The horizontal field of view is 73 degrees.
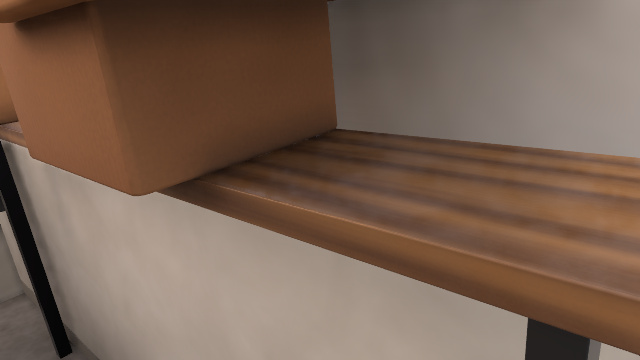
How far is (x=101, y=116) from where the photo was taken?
0.370 metres

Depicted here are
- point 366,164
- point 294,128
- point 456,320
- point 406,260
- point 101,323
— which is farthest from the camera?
point 101,323

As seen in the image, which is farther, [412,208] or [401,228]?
[412,208]

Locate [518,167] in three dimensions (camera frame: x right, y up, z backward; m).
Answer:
(0.166, 0.010, -0.363)

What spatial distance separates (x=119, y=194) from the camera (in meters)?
1.448

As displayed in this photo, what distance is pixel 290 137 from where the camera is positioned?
19.72 inches

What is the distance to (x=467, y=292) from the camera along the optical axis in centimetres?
24.9

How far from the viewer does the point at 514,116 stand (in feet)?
1.717

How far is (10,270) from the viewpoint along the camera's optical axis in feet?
10.731

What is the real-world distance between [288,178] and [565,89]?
1.070ft

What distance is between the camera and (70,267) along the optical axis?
7.174ft

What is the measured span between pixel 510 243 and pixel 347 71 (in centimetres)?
47.4

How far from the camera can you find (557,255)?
229mm

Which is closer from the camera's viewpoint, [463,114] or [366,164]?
[366,164]

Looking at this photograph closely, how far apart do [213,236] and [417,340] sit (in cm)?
58.5

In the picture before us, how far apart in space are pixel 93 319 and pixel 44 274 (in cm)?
51.4

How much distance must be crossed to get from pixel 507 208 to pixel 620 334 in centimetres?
10.4

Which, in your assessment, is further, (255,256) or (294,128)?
(255,256)

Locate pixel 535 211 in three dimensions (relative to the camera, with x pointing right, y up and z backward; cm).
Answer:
(14.0, -2.0, -28.1)

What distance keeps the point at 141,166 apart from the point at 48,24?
0.508 feet

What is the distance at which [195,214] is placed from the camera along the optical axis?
1136 millimetres

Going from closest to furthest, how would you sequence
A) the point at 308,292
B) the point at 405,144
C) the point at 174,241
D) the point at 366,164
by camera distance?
the point at 366,164
the point at 405,144
the point at 308,292
the point at 174,241

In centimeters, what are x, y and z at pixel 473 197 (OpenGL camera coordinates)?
(11.0, -1.3, -31.2)
